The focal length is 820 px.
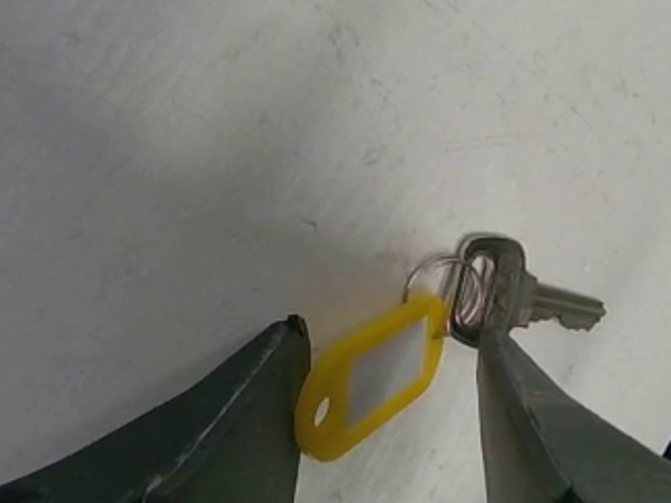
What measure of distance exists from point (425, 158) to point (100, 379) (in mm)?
71

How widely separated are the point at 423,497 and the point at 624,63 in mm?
109

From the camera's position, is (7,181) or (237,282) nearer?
(7,181)

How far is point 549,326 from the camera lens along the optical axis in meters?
0.191

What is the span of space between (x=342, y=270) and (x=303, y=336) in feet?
0.048

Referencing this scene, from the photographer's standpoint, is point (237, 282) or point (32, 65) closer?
point (32, 65)

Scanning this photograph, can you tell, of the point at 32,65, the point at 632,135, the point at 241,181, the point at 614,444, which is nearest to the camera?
the point at 614,444

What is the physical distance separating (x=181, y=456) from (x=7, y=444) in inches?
2.27

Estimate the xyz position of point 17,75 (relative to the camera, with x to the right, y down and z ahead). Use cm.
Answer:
(-4.4, -2.5, 11.9)

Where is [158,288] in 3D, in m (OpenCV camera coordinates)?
(-0.029, 0.006, 0.138)

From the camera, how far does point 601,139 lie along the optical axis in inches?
7.13

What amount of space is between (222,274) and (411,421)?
0.059m

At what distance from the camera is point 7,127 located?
12.0 centimetres

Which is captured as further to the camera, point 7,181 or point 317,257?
point 317,257

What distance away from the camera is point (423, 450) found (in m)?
0.181

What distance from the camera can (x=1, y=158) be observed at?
12.1 centimetres

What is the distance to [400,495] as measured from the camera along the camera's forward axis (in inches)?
7.17

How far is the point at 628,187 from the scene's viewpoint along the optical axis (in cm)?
19.1

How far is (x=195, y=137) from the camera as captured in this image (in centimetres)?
13.4

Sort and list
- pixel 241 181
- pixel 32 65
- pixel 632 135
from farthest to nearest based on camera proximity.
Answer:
pixel 632 135 > pixel 241 181 > pixel 32 65

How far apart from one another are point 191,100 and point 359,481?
89 millimetres

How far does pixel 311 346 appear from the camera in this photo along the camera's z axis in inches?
6.18

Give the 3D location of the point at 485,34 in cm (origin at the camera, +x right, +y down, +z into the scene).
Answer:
(2.9, -4.2, 15.6)
